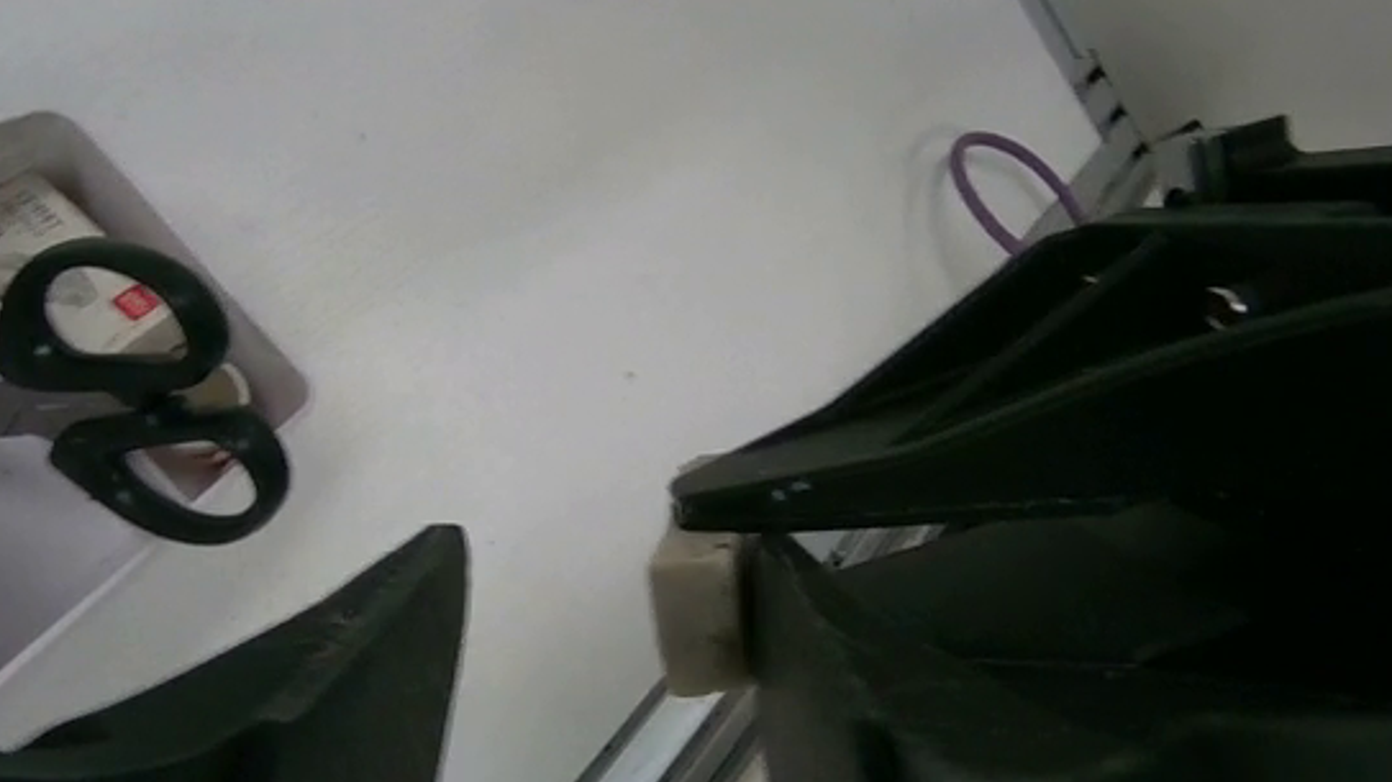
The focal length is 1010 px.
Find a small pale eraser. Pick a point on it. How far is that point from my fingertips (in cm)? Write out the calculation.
Where the fingertips would meet: pixel (601, 547), depth ≈ 14.9 cm
Small pale eraser: pixel (696, 606), depth ≈ 13.7 cm
Forward = object depth - fingertip depth = 13.7 - 14.9 = -1.2 cm
Right of the fingertips ≈ 1.3 cm
Down from the fingertips ≈ 0.7 cm
Straight-line distance = sqrt(forward^2 + right^2 + down^2) = sqrt((-1.2)^2 + 1.3^2 + 0.7^2) = 1.9 cm
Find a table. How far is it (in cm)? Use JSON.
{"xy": [601, 111], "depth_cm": 40.2}
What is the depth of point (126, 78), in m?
0.308
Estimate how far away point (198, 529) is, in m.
0.201
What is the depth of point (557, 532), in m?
0.362
